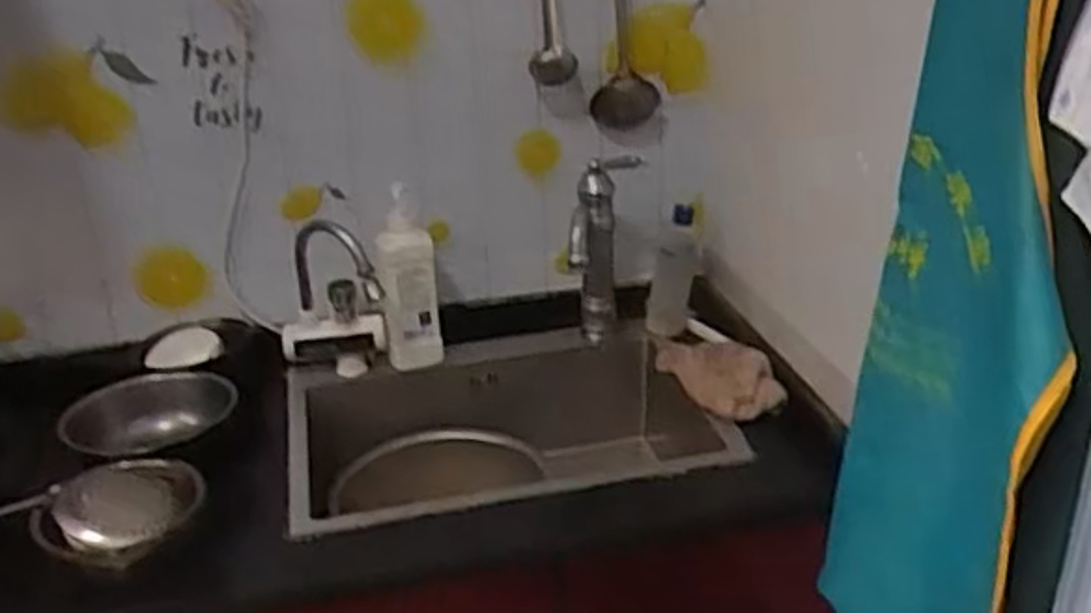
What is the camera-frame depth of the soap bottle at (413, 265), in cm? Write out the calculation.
Edges: (397, 182), (417, 369)
Real size across the view ≈ 27.9 cm
Size in pixels = √((417 − 397)² + (369 − 182)²) = 188 px
Focal length ≈ 1050 px
Distance from the camera = focal length × real size ÷ size in pixels = 1050 × 27.9 ÷ 188 = 155.8 cm
